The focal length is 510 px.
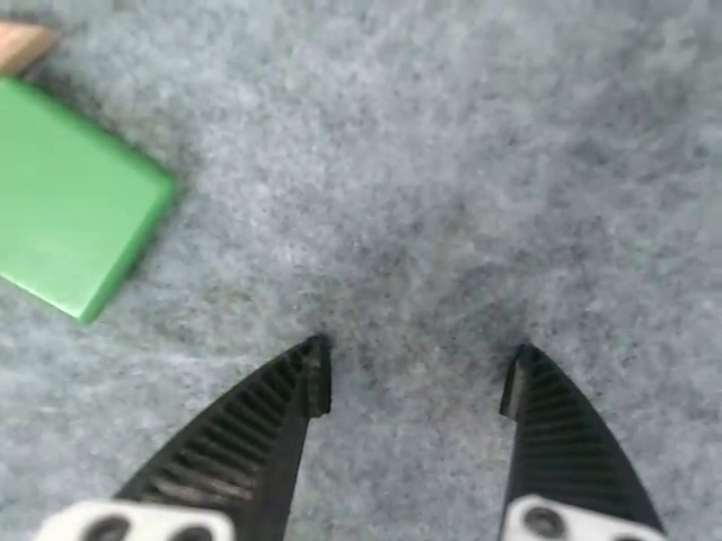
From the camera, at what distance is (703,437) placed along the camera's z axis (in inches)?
5.08

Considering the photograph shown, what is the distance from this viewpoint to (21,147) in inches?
3.69

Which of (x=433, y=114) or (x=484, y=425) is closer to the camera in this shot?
(x=433, y=114)

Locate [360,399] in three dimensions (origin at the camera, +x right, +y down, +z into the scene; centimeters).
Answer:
(-0.3, 3.1, 12.2)

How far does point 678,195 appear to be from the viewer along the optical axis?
0.364 feet

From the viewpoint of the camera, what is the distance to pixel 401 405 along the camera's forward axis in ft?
0.402

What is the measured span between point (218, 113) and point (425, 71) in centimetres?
4.3

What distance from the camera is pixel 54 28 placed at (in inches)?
3.83

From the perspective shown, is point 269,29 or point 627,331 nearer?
point 269,29

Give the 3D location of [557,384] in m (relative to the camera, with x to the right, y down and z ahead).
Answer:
(0.038, 0.024, 0.105)

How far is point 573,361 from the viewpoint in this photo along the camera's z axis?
121 mm

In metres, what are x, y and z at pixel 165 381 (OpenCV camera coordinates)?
(-0.048, 0.026, 0.118)

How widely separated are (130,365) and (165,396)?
11mm

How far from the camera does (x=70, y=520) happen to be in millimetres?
68

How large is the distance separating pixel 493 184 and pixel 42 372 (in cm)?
11.0

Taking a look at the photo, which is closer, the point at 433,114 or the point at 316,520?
the point at 433,114

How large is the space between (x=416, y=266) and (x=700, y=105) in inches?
2.65

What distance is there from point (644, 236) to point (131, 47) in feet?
0.373

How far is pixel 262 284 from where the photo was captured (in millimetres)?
113

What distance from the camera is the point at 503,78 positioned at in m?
0.103

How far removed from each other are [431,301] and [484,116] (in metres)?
0.041
